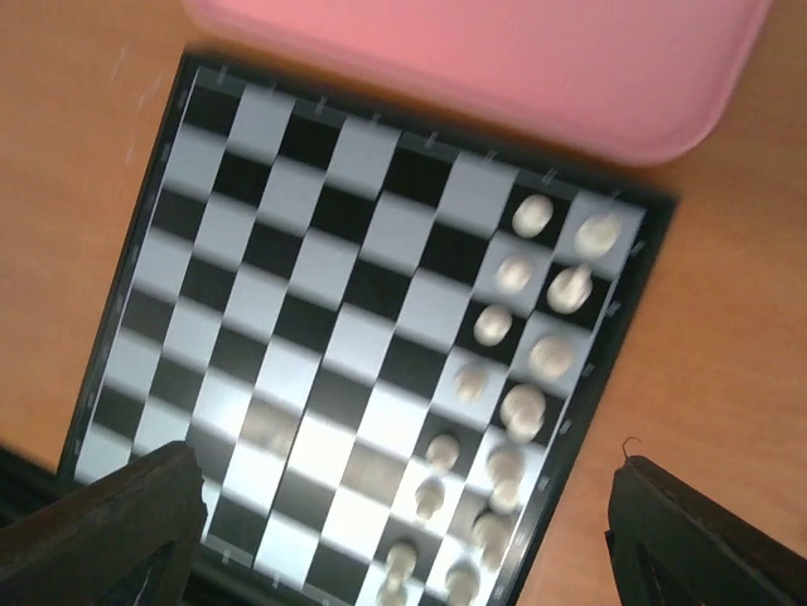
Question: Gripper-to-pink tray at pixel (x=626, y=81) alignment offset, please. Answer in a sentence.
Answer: Translate 10.9 cm to the right and 6.5 cm up.

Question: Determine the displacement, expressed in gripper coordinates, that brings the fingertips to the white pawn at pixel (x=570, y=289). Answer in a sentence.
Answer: The hand-frame displacement from the fingertips to the white pawn at pixel (x=570, y=289) is 7.7 cm to the right, 2.7 cm down and 14.9 cm forward.

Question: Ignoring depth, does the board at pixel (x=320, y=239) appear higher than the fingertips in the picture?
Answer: Yes.

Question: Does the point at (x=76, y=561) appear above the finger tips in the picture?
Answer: No.

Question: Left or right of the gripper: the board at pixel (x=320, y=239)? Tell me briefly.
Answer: My answer: left.

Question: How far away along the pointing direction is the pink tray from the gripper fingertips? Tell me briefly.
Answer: Something like 20.7 cm.

